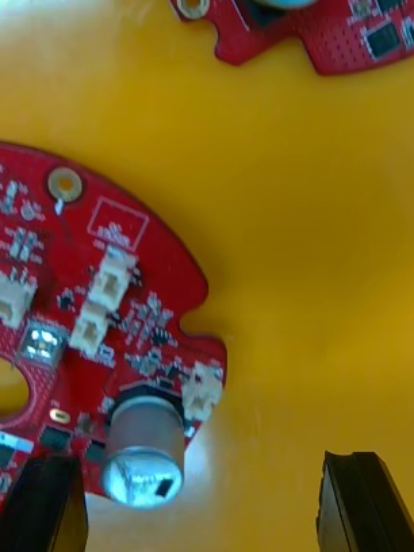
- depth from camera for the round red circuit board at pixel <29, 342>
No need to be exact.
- 11 centimetres
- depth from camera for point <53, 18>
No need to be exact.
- 10 centimetres
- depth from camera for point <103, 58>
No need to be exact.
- 10 centimetres
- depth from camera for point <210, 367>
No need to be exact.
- 11 centimetres
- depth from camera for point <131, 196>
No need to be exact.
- 10 centimetres
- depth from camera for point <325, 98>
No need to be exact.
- 11 centimetres
